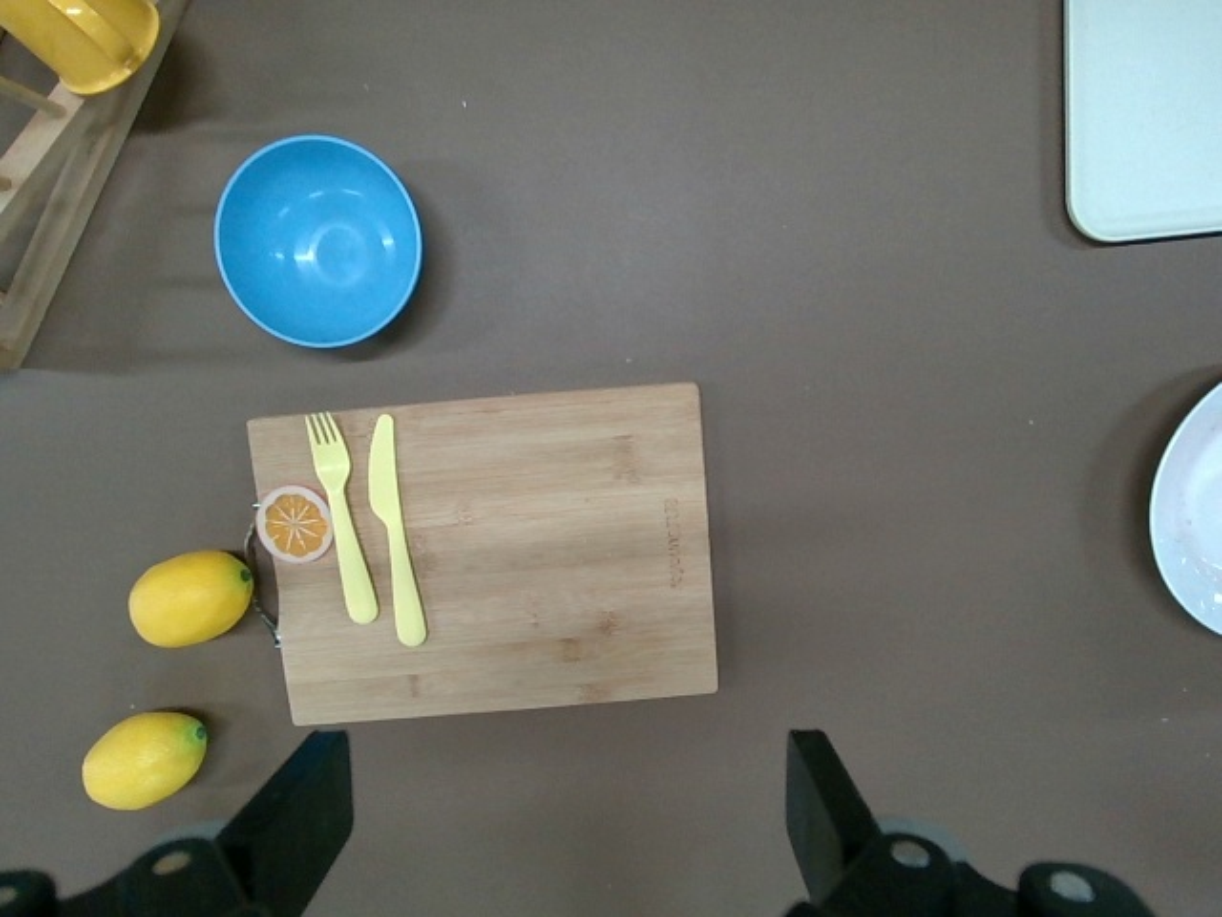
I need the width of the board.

0.326 m or so.

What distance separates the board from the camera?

Close to 0.552 m.

